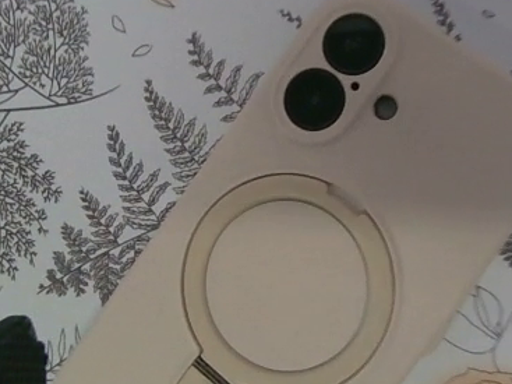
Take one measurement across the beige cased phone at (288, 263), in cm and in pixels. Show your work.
Actual span ≈ 7.5 cm
Edge pixels: (186, 192), (421, 356)
Span in the image = √((421 - 186)² + (356 - 192)²) = 287 px
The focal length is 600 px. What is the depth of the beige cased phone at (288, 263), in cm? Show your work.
Distance = focal length · actual span / span in the image = 600 · 7.5 / 287 = 15.7 cm
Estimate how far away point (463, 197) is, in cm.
14.9
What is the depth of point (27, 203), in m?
0.185
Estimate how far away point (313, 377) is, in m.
0.151
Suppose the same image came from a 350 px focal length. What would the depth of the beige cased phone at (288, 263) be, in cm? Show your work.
Distance = focal length · actual span / span in the image = 350 · 7.5 / 287 = 9.1 cm
